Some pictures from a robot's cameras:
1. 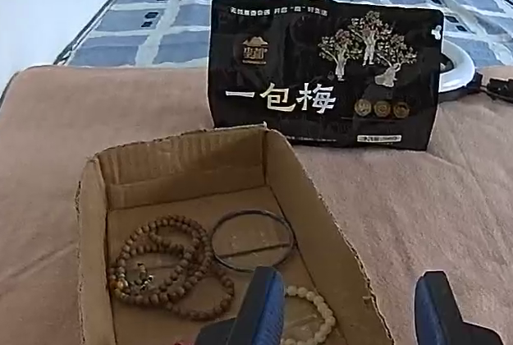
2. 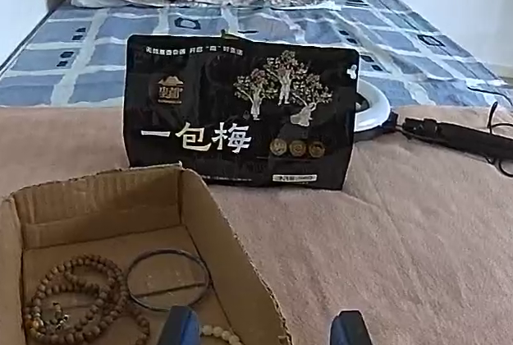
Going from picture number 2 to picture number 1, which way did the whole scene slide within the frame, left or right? Right.
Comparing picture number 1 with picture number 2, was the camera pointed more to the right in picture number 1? No.
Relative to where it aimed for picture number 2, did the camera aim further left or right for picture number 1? Left.
